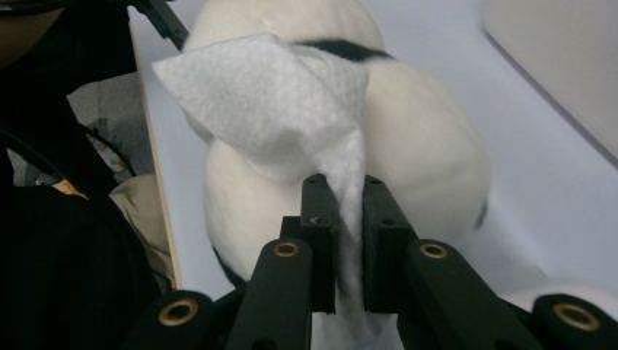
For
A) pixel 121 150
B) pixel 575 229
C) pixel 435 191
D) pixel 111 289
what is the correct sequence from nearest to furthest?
pixel 435 191 → pixel 575 229 → pixel 111 289 → pixel 121 150

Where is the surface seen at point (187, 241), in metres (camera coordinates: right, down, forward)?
(-0.095, 0.052, 0.246)

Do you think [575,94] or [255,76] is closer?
[255,76]

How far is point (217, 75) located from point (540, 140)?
0.247 m

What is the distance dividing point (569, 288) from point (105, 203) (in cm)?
46.7

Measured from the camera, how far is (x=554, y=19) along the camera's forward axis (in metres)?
0.223

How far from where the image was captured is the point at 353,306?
3.30 inches

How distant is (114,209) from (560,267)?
0.440 metres

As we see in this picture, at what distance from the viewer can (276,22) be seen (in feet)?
0.505

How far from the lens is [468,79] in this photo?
284 mm

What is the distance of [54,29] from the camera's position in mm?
388

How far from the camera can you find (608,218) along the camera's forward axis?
7.85 inches

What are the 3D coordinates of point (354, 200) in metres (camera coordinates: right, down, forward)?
(0.013, 0.007, 0.091)

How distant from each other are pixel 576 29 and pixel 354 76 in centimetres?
20.7

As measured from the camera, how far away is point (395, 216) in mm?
77

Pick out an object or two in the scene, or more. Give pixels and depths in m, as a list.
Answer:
- white tissue (283,110): 0.093 m

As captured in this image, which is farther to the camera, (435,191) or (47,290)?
(47,290)

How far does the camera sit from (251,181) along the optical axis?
12.0 cm
